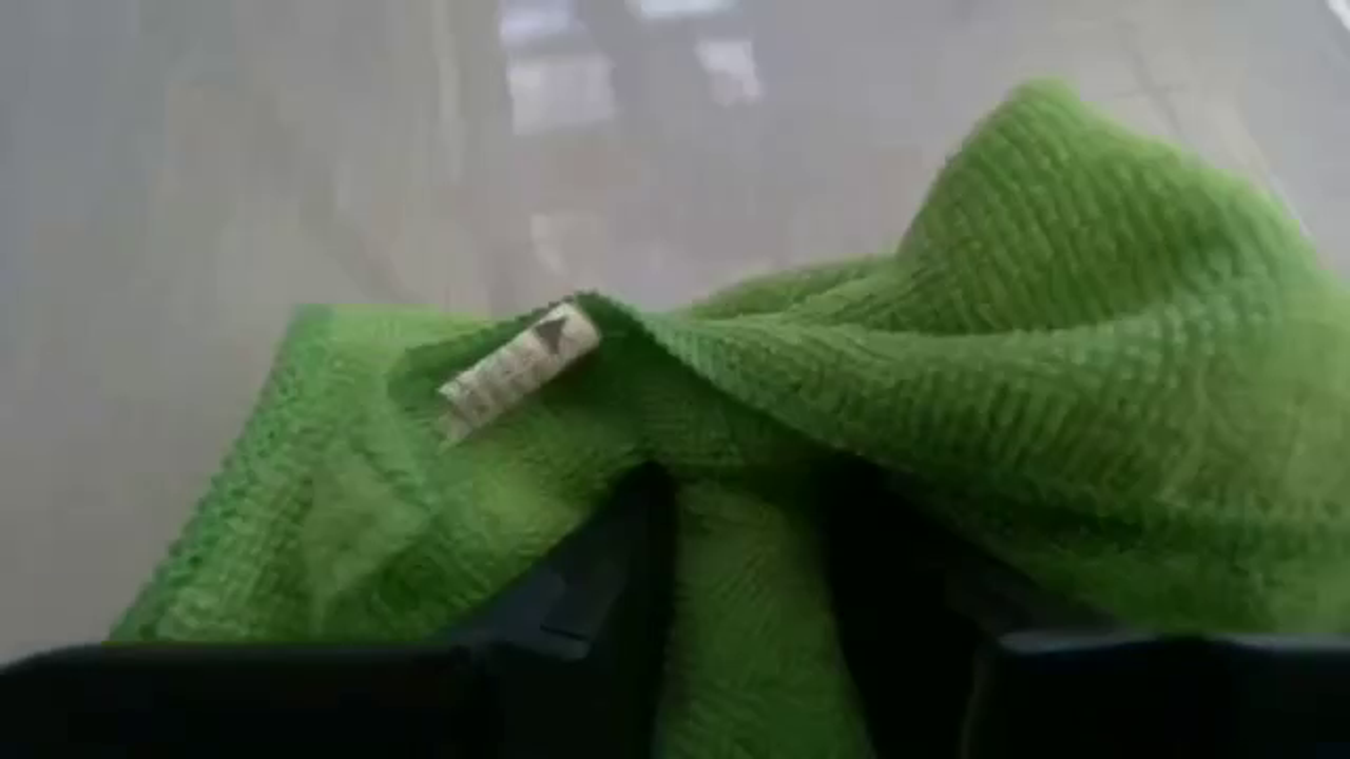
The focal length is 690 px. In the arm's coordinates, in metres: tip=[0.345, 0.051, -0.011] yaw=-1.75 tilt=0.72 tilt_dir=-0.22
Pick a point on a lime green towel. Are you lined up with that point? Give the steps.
Lime green towel: pixel (743, 553)
Going straight down, the gripper lands at: (754, 500)
Offset right in the picture ≈ -0.003 m
Offset up in the picture ≈ -0.010 m
Picture right, in the arm's axes = (cos(yaw), sin(yaw)) = (cos(-1.75), sin(-1.75)) = (-0.178, -0.984)
Picture up, in the arm's axes = (-sin(yaw), cos(yaw)) = (0.984, -0.178)
Move = offset right · picture right + offset up · picture up = -0.003 · (-0.178, -0.984) + (-0.010) · (0.984, -0.178) = (-0.009, 0.005) m
Target = tip + move = (0.345, 0.051) + (-0.009, 0.005) = (0.336, 0.056) m
Distance to move = √((-0.009)² + 0.005²) = 0.010 m
Lined up (within 0.02 m)? 0.010 < 0.02, so yes
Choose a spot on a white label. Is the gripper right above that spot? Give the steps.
White label: pixel (517, 365)
Going straight down, the gripper lands at: (754, 500)
Offset right in the picture ≈ -0.034 m
Offset up in the picture ≈ 0.015 m
Picture right, in the arm's axes = (cos(yaw), sin(yaw)) = (cos(-1.75), sin(-1.75)) = (-0.178, -0.984)
Picture up, in the arm's axes = (-sin(yaw), cos(yaw)) = (0.984, -0.178)
Move = offset right · picture right + offset up · picture up = -0.034 · (-0.178, -0.984) + 0.015 · (0.984, -0.178) = (0.021, 0.031) m
Target = tip + move = (0.345, 0.051) + (0.021, 0.031) = (0.366, 0.082) m
Distance to move = √(0.021² + 0.031²) = 0.037 m
Lined up (within 0.02 m)? 0.037 ≥ 0.02, so no
